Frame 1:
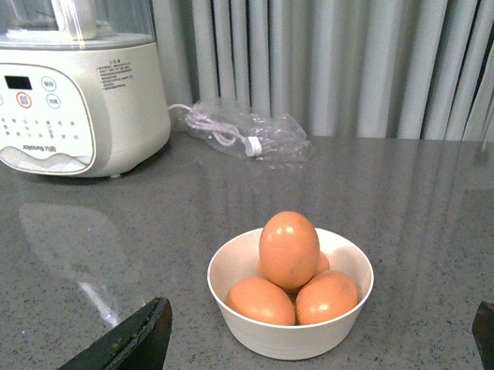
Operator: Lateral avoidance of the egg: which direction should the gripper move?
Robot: Left.
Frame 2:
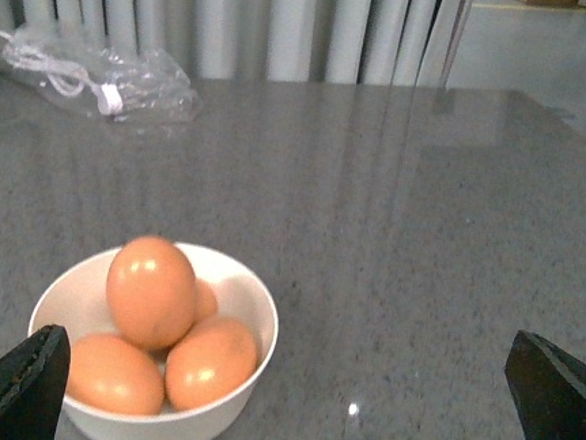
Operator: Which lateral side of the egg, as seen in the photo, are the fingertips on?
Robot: Right.
